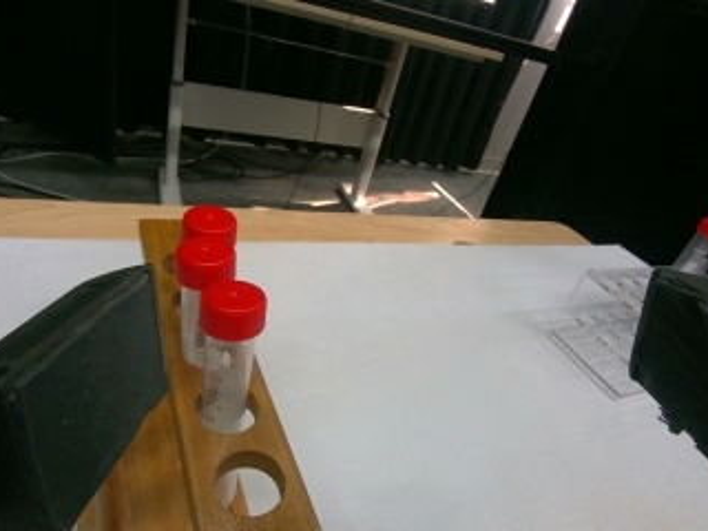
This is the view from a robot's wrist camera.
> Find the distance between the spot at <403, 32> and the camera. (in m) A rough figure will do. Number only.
1.2
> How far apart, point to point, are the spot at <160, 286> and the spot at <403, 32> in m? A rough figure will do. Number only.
1.2
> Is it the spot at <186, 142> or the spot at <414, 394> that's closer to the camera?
spot at <414, 394>
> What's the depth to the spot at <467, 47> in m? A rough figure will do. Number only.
1.3
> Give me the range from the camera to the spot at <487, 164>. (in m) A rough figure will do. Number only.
2.9
